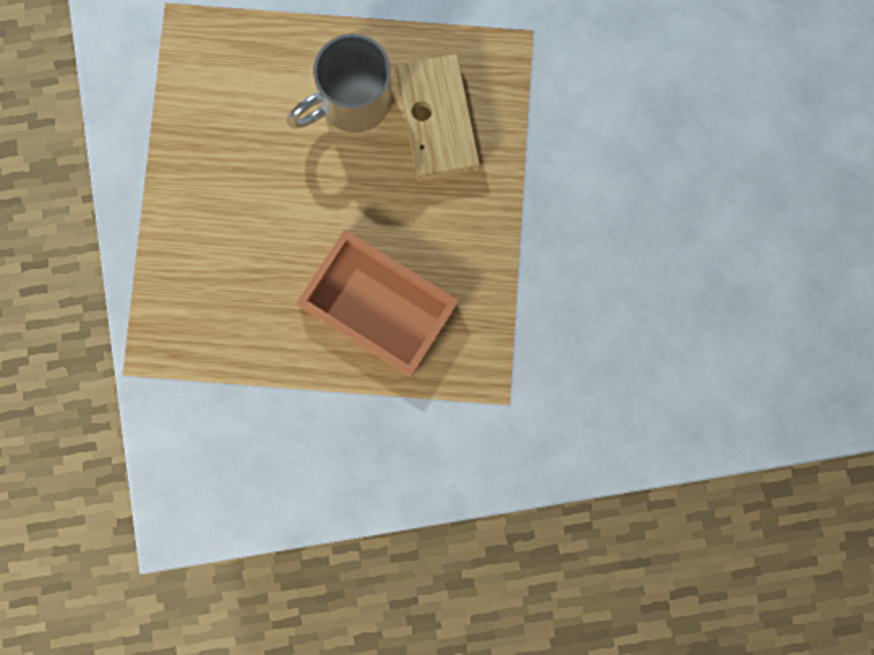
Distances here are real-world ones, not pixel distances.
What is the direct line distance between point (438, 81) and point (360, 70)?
~8cm
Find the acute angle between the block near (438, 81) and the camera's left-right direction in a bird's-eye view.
~79°
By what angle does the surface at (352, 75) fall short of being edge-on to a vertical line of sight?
~89°
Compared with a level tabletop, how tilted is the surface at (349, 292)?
~0°
